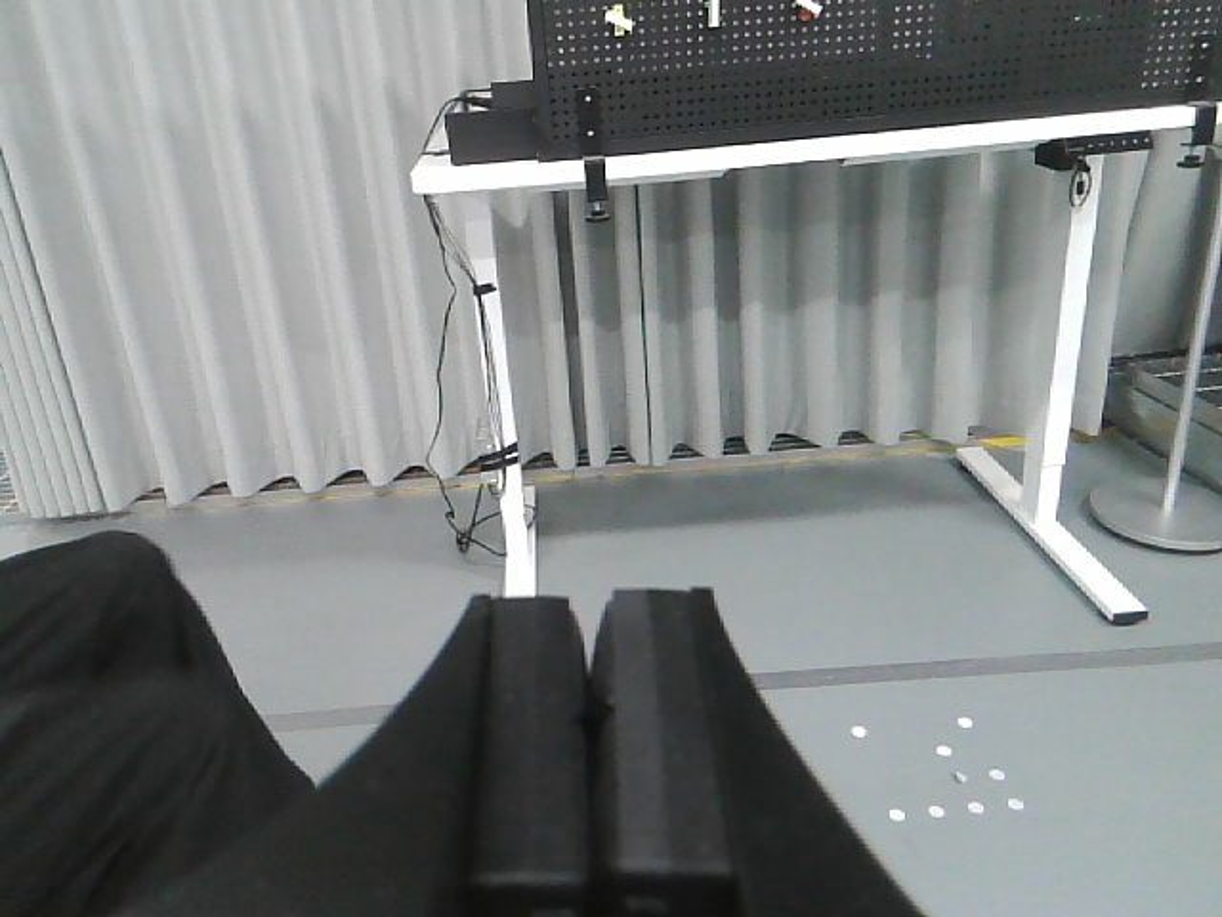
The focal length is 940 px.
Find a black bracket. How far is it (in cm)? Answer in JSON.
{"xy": [587, 96], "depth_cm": 129.0}
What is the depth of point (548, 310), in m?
2.112
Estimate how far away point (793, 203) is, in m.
2.074
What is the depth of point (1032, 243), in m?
2.098
